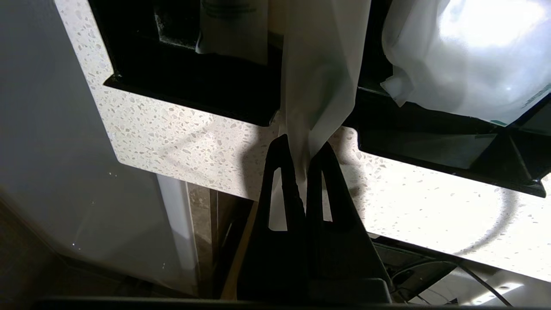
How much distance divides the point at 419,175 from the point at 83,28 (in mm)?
245

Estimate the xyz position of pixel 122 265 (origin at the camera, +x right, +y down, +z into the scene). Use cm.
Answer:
(-60.2, 42.8, 110.8)

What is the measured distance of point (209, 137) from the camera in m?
0.221

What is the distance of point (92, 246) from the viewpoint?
1051 millimetres

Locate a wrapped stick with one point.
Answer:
[320,77]

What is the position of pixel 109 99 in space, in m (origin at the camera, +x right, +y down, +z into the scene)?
(-0.128, -0.046, 0.217)

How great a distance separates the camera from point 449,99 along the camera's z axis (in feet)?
0.371

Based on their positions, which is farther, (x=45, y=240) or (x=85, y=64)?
(x=45, y=240)

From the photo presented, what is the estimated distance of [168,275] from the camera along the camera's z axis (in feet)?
3.442

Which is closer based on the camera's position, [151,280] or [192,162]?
[192,162]

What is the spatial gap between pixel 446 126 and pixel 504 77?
0.133 feet

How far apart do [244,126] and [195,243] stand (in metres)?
0.691

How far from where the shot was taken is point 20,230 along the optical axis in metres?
1.050

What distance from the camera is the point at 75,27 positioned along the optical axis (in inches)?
7.03

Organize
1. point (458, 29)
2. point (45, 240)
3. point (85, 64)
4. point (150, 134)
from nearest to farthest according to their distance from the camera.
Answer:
1. point (458, 29)
2. point (85, 64)
3. point (150, 134)
4. point (45, 240)

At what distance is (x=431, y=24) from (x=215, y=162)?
18.4 centimetres

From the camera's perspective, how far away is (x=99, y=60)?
0.193 meters

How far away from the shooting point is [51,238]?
110.7 centimetres
